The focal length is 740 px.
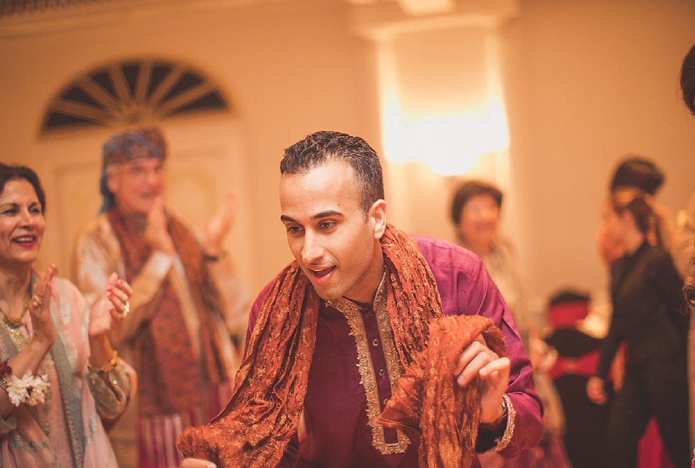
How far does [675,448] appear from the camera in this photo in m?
3.19

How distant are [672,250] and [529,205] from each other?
3.88ft

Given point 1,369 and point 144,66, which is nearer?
point 1,369

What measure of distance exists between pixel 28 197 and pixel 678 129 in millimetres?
2564

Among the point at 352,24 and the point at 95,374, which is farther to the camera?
the point at 352,24

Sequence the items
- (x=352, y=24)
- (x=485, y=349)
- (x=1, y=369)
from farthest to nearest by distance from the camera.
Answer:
(x=352, y=24) → (x=1, y=369) → (x=485, y=349)

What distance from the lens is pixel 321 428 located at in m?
2.17

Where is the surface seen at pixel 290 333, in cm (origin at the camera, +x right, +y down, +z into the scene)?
(-16, 28, 212)

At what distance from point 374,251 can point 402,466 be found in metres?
0.64

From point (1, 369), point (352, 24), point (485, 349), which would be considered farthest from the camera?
point (352, 24)

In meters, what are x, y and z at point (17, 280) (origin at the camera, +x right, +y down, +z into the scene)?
(-1.09, 0.15, 2.46)

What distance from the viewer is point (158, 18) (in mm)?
3922

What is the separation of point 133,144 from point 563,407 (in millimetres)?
2697

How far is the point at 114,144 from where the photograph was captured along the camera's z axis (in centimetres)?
336

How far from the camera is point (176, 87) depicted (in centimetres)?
422

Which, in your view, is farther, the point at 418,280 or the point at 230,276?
the point at 230,276

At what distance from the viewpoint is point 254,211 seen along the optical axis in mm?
3872

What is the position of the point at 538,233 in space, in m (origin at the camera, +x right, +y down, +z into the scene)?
(1.20, 0.00, 4.65)

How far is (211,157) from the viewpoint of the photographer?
4035mm

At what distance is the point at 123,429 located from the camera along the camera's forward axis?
3.40 m

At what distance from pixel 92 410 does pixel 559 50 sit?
3.38 metres

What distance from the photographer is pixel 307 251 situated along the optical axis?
1950 millimetres

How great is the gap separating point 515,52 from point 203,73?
5.83 ft
